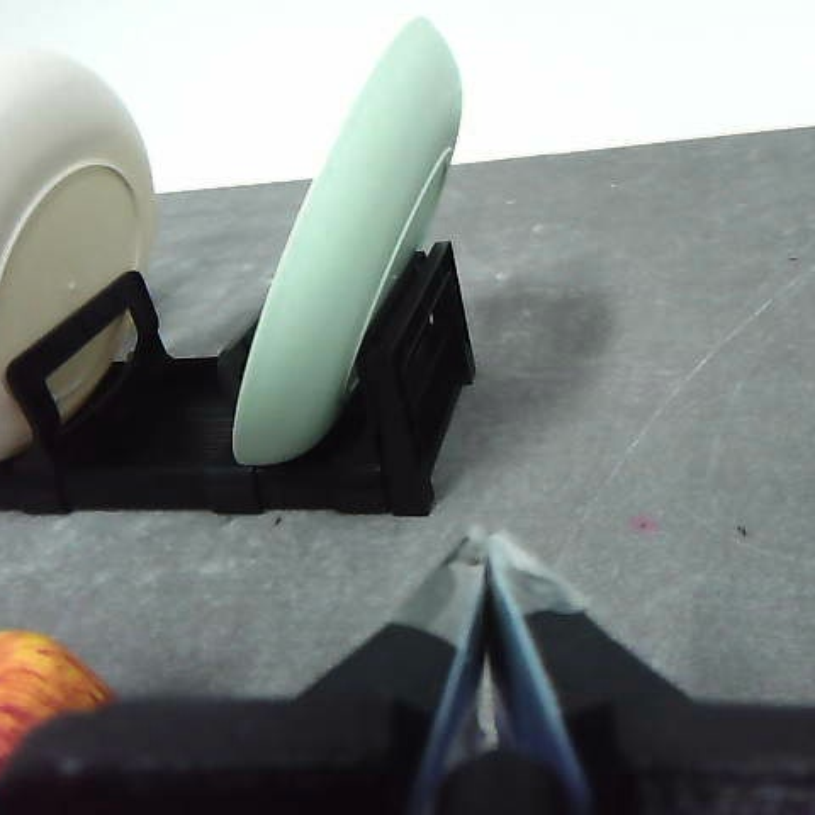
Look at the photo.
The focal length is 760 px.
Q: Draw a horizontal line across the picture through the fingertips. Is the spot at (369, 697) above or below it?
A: below
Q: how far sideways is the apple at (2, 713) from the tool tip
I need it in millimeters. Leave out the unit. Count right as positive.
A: -121
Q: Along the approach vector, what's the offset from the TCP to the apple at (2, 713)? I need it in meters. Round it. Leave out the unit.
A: 0.04
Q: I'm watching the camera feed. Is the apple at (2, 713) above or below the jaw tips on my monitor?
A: below
